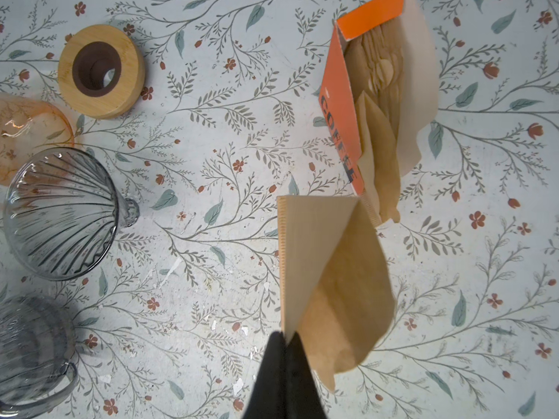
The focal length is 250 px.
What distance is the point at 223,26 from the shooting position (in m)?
0.299

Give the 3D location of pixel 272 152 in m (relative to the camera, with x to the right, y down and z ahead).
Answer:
(-0.007, -0.062, 0.289)

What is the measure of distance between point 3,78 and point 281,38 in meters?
0.370

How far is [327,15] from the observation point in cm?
28.4

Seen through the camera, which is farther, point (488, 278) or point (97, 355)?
point (97, 355)

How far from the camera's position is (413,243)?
26.8cm

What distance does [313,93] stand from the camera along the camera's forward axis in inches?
11.19

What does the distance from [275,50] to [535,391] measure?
1.433ft

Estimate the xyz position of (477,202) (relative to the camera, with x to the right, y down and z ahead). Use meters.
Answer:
(0.211, -0.007, 0.260)

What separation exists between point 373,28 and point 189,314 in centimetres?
31.5

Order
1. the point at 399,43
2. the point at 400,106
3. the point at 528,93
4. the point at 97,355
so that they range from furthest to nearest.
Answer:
1. the point at 97,355
2. the point at 528,93
3. the point at 400,106
4. the point at 399,43

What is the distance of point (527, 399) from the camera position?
25.1 centimetres

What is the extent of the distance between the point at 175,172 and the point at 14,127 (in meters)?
0.227

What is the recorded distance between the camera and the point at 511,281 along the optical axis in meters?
0.255

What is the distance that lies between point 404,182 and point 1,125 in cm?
50.0

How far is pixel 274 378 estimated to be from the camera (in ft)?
0.232

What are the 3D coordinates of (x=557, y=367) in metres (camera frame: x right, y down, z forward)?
(0.279, 0.148, 0.248)

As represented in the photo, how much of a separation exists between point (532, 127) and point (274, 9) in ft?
1.015

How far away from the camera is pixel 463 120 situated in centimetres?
26.4

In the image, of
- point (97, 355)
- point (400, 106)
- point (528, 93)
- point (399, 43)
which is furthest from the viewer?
point (97, 355)

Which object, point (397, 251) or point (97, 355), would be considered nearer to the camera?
point (397, 251)

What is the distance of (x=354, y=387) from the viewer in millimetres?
272

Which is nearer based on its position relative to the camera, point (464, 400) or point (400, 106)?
point (400, 106)
